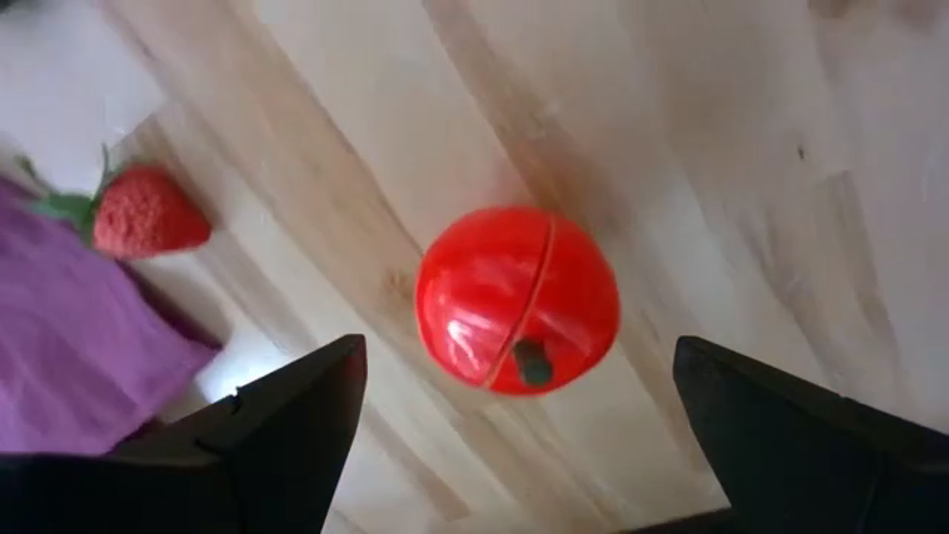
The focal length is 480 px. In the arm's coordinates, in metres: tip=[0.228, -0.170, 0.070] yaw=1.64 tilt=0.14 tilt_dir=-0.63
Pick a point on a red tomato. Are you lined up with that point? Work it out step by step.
Red tomato: at (518, 298)
Spot straight below the gripper: (524, 300)
Offset right in the image ≈ -0.001 m
Offset up in the image ≈ 0.000 m
Image right, in the arm's axes = (cos(yaw), sin(yaw)) = (cos(1.64), sin(1.64)) = (-0.069, 0.998)
Image up, in the arm's axes = (-sin(yaw), cos(yaw)) = (-0.998, -0.069)
Move = offset right * image right + offset up * image up = -0.001 * (-0.069, 0.998) + 0.000 * (-0.998, -0.069) = (0.000, -0.001) m
Goal = tip + move = (0.228, -0.170) + (0.000, -0.001) = (0.228, -0.171) m
Distance to move = sqrt(0.000^2 + (-0.001)^2) = 0.001 m
Lined up (within 0.02 m)? 0.001 < 0.02, so yes
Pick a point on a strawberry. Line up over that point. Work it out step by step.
Strawberry: at (150, 215)
Spot straight below the gripper: (524, 300)
Offset right in the image ≈ -0.130 m
Offset up in the image ≈ 0.010 m
Image right, in the arm's axes = (cos(yaw), sin(yaw)) = (cos(1.64), sin(1.64)) = (-0.069, 0.998)
Image up, in the arm's axes = (-sin(yaw), cos(yaw)) = (-0.998, -0.069)
Move = offset right * image right + offset up * image up = -0.130 * (-0.069, 0.998) + 0.010 * (-0.998, -0.069) = (-0.001, -0.130) m
Goal = tip + move = (0.228, -0.170) + (-0.001, -0.130) = (0.227, -0.300) m
Distance to move = sqrt((-0.001)^2 + (-0.130)^2) = 0.130 m
Lined up before moving (within 0.02 m)? 0.130 >= 0.02, so no
